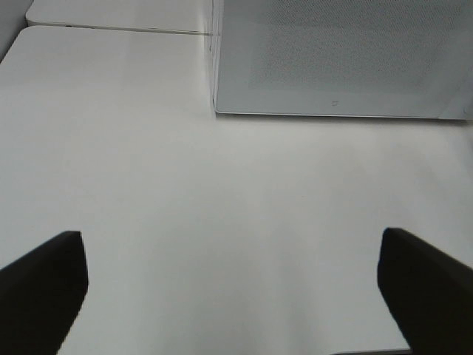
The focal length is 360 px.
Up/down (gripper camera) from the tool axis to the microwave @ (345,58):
Up.
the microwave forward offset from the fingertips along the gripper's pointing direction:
37.0 cm.
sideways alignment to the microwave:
Right 14.3 cm.
